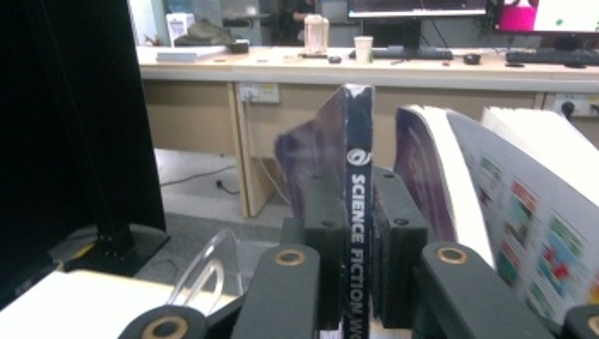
Calculate the distance from pixel (531, 220) to pixel (384, 60). I need it in meters. approx. 1.44 m
Please compare pixel (26, 77) and pixel (358, 45) and say which is nearer to the camera. pixel (26, 77)
What depth does the camera see pixel (522, 250) at? I need it in meters. approx. 0.18 m
Let me check the distance from pixel (26, 77) to pixel (522, 250). I need it in meters. approx. 1.52 m
Can you tell how far pixel (531, 220) is from the camera? I need it in meters. approx. 0.17 m
So how far away from us is pixel (55, 28) in this picture? I need it in meters. approx. 1.20 m
Checking: how far is pixel (358, 45) from pixel (55, 28)? I need it in meters. approx. 1.04 m
Estimate the camera's range to pixel (130, 226). I need it in meters. approx. 1.65 m
